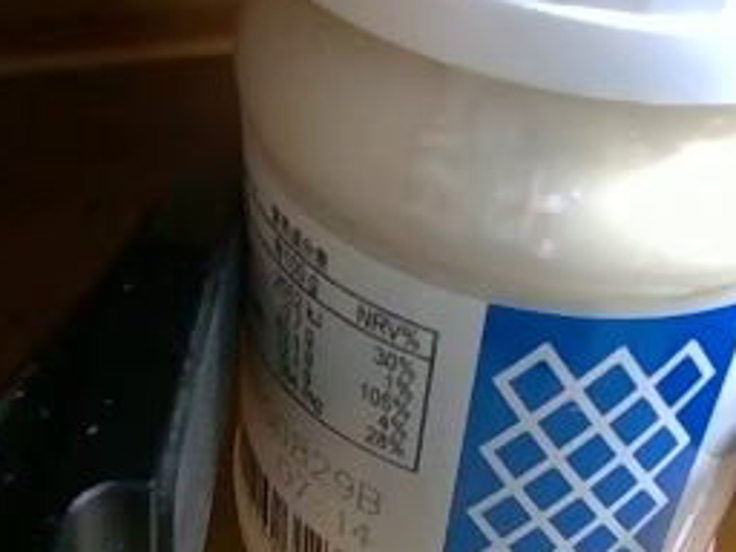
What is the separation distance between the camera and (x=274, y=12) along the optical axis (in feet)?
0.255

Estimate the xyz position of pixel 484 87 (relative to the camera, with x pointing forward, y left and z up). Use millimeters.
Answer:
(69, -7, 12)

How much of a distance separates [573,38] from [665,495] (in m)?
0.044

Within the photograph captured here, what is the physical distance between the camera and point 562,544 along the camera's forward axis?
0.094 metres

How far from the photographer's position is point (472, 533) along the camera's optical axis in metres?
0.093

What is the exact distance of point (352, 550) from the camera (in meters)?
0.101

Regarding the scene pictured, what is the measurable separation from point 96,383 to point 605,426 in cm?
3.6

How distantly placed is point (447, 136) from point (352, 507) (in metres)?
0.039

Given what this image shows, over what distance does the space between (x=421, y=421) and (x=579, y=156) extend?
0.026 meters

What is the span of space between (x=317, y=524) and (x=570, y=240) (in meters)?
0.042

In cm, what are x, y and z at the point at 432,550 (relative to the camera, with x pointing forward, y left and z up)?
(9.6, -0.5, -2.2)

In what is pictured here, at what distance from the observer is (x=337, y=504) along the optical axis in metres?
0.098

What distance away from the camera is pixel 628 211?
71 mm

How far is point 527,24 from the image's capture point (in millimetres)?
63

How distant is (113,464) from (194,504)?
0.012 metres

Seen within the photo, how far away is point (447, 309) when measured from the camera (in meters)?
0.077

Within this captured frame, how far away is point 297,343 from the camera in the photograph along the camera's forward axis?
0.090 meters

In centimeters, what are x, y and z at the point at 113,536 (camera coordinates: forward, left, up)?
(7.2, 1.5, -1.6)
